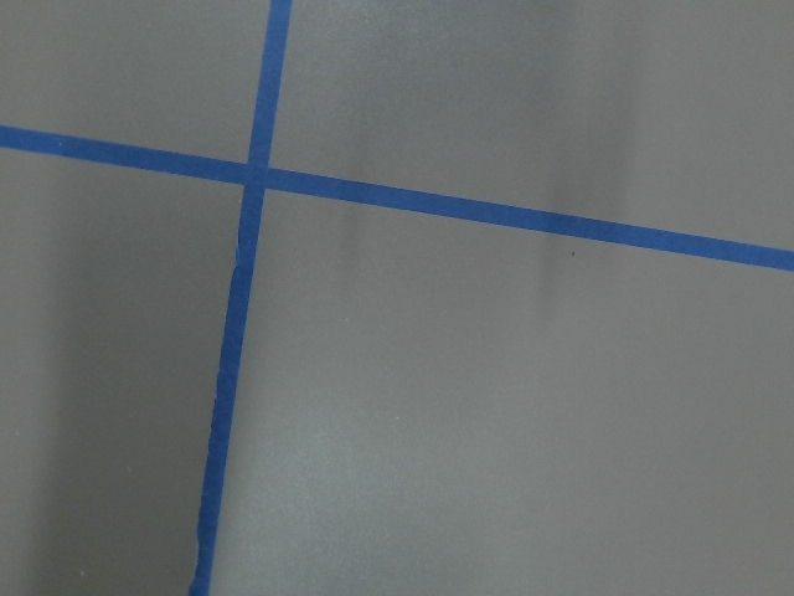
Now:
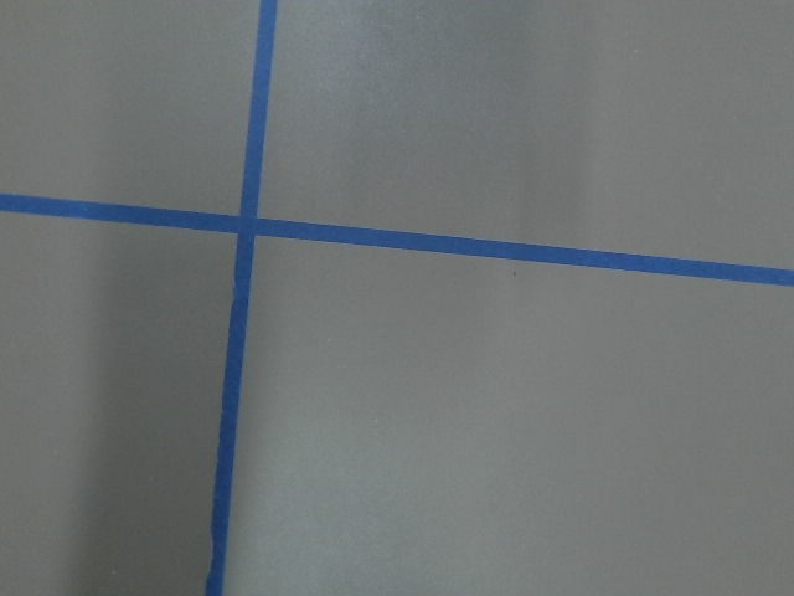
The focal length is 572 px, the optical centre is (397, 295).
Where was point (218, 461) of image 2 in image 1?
[209, 453]
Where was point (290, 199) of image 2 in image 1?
[310, 147]
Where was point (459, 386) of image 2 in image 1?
[497, 384]
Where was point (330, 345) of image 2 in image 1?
[348, 326]
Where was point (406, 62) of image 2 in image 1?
out of view
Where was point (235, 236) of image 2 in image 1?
[240, 188]
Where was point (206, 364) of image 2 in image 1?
[199, 340]
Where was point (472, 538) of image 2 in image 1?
[498, 557]
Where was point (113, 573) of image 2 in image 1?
[82, 573]
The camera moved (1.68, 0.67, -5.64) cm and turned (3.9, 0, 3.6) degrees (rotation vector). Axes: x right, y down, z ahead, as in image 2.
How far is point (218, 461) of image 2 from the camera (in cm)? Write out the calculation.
In image 1: (209, 453)
Lens distortion: small
With the camera's turn undone = (209, 453) rotated by (-3.9, 0, -3.6) degrees = (217, 508)
Disparity in y = 508 - 461 = 47 px
Pixels from centre = 508 - 295 = 213 px
Depth = (focal length * move down - pixels from centre * move ahead) / disparity = (572 * 0.67 - 213 * (-5.64)) / 47 = (383.24 - (-1201.32)) / 47 = 1584.56 / 47 = 33.7 cm
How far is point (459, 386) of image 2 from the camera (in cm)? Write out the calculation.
In image 1: (497, 384)
Lens distortion: small
With the camera's turn undone = (497, 384) rotated by (-3.9, 0, -3.6) degrees = (505, 418)
Disparity in x = 505 - 459 = 46 px
Pixels from centre = 505 - 397 = 108 px
Depth = (focal length * move right - pixels from centre * move ahead) / disparity = (572 * 1.68 - 108 * (-5.64)) / 46 = (960.96 - (-609.12)) / 46 = 1570.08 / 46 = 34.1 cm
